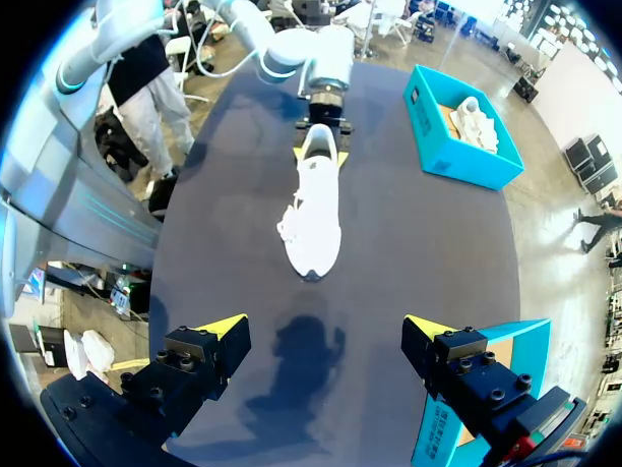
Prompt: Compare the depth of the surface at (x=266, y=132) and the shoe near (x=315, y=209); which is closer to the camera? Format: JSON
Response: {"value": "shoe near (x=315, y=209)"}

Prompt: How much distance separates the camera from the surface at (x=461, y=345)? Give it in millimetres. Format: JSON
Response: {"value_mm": 59}

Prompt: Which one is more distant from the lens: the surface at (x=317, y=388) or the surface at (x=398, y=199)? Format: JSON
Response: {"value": "surface at (x=398, y=199)"}

